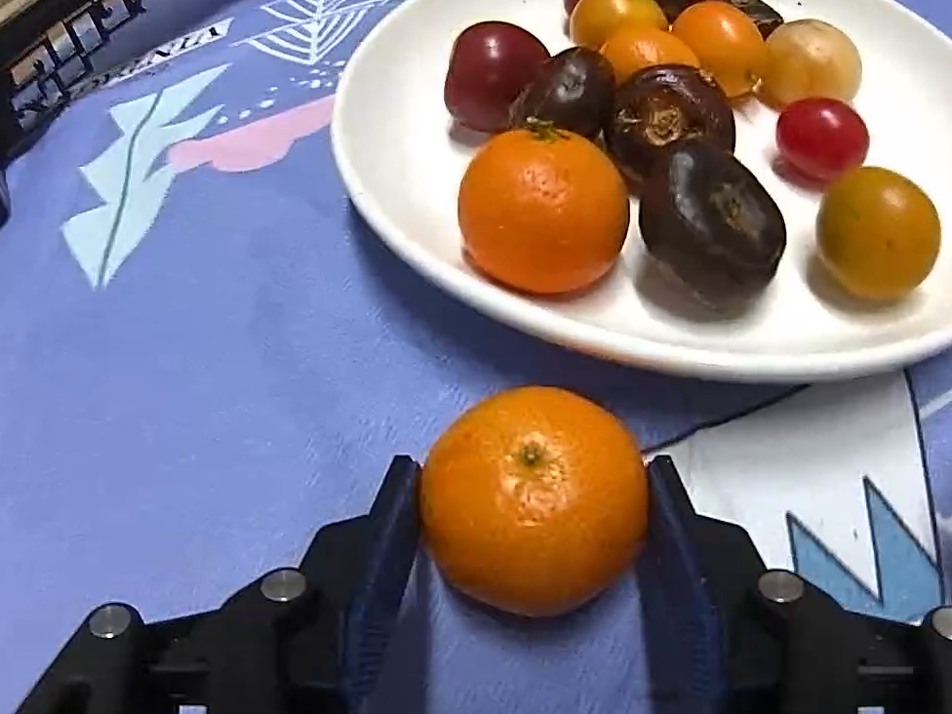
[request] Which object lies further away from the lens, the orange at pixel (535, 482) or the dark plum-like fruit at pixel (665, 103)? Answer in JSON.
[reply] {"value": "dark plum-like fruit"}
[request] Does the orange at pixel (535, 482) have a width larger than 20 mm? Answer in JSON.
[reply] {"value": true}
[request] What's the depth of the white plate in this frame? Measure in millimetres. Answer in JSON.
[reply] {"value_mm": 191}
